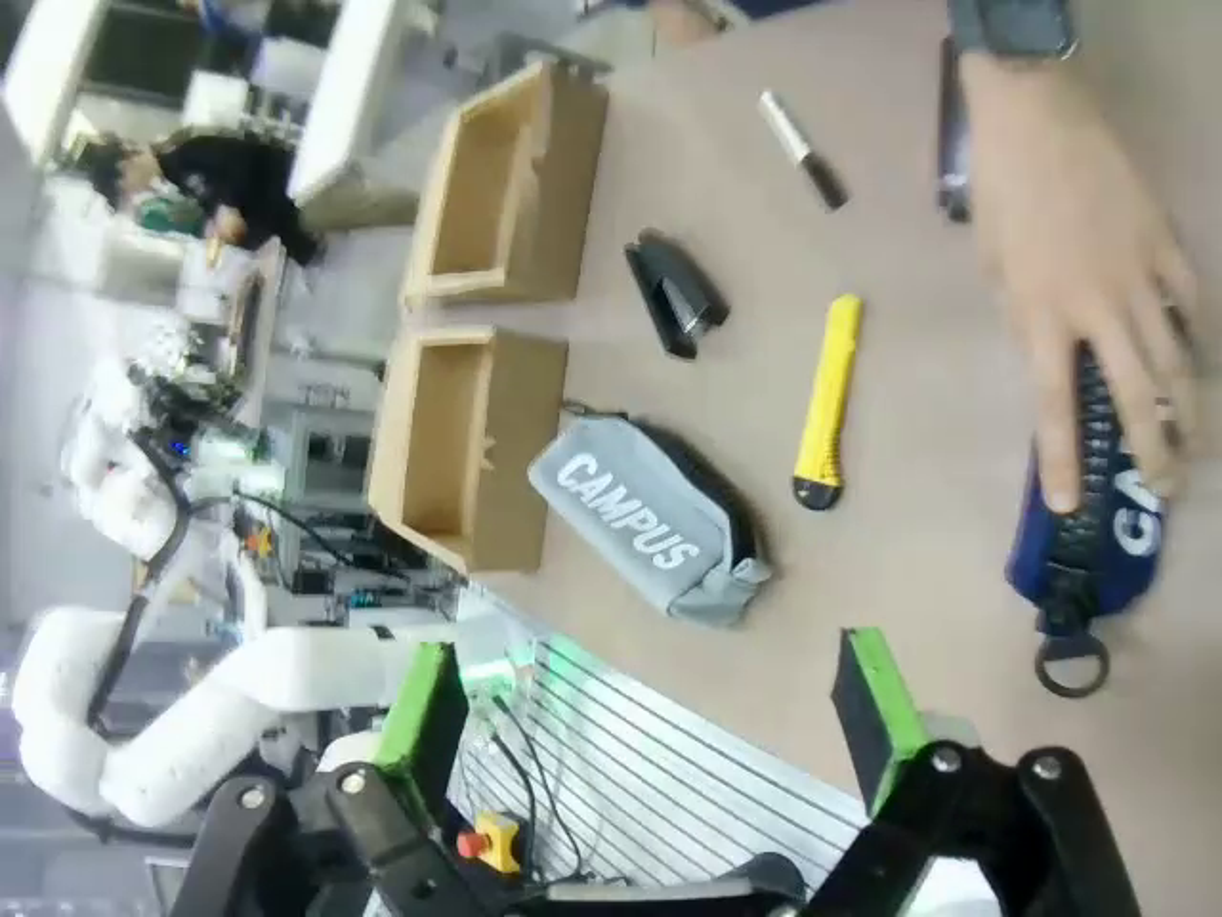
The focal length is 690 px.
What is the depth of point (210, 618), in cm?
282.9
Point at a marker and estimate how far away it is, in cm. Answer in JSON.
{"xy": [799, 151], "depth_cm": 47.8}
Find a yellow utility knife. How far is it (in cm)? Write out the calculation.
Position in the image: (816, 472)
Edges: (814, 509), (838, 298)
Span in the image = sqrt((838 - 814)^2 + (509 - 298)^2) = 212 px
True span: about 14.5 cm
Distance from the camera = focal length * true span / span in the image = 690 * 14.5 / 212 = 47.2 cm
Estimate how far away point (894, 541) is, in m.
0.413
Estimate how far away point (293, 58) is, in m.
3.768
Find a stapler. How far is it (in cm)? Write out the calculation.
Position in the image: (684, 304)
Edges: (649, 310), (700, 269)
Span in the image = sqrt((700 - 649)^2 + (310 - 269)^2) = 65 px
True span: about 5.4 cm
Distance from the camera = focal length * true span / span in the image = 690 * 5.4 / 65 = 57.3 cm
